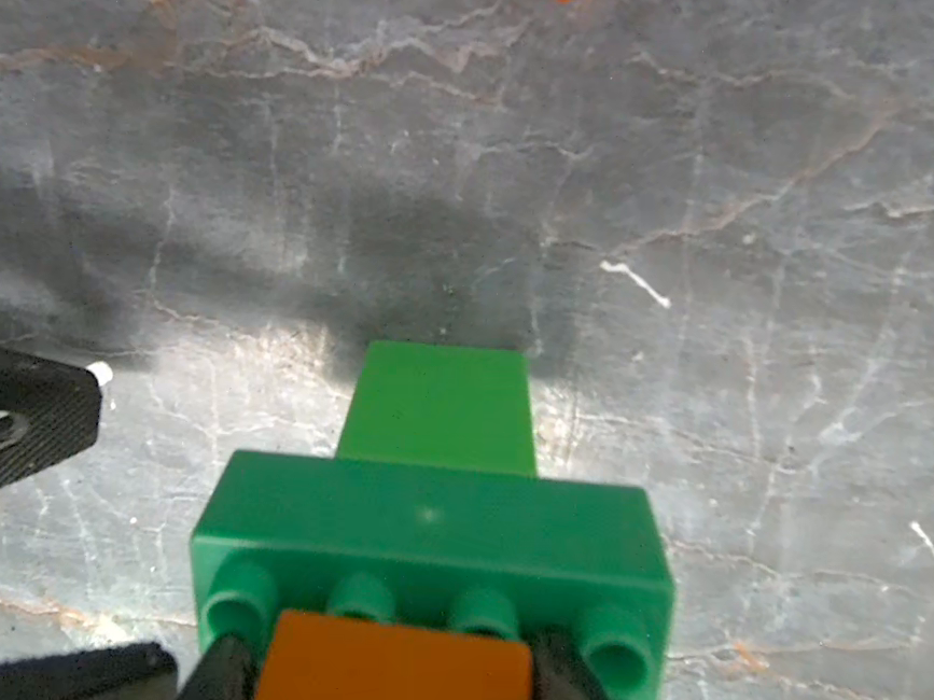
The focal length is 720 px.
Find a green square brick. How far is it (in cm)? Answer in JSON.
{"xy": [474, 553], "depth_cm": 9.5}
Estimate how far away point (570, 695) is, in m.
0.08
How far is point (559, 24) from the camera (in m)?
0.13
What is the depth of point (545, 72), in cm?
12.9
